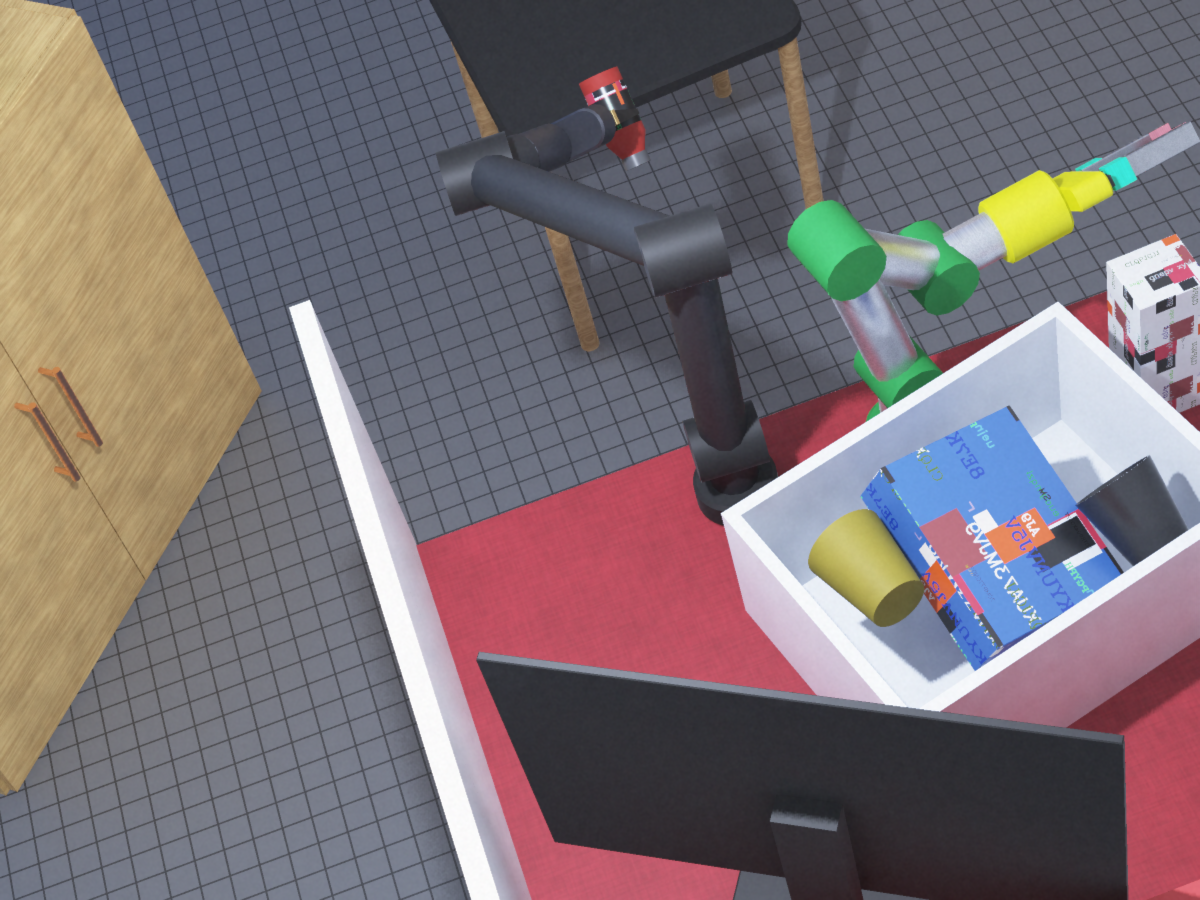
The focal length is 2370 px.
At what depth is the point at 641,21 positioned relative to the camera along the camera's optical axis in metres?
3.265

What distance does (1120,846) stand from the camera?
1862 mm

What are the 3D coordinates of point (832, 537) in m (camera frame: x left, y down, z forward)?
(-0.215, 0.081, 2.198)

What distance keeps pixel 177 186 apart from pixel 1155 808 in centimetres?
224.9

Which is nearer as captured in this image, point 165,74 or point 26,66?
point 26,66

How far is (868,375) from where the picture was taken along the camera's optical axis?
237.4cm

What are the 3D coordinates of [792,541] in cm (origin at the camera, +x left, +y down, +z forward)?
(-18.8, 9.0, 232.4)

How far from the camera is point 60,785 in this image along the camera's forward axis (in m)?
3.246

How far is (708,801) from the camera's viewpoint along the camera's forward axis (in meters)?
1.983

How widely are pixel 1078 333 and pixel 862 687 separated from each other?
43.1cm

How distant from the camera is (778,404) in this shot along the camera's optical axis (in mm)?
3408

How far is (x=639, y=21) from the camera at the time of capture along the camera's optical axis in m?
3.265

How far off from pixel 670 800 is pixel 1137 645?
50.0 cm

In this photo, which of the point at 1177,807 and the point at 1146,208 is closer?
the point at 1177,807

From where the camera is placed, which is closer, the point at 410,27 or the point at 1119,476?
the point at 1119,476

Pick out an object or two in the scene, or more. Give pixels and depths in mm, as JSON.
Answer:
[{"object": "bottle", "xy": [618, 99], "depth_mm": 2569}]

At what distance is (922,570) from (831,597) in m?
0.176

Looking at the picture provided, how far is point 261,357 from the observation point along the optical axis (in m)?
3.650
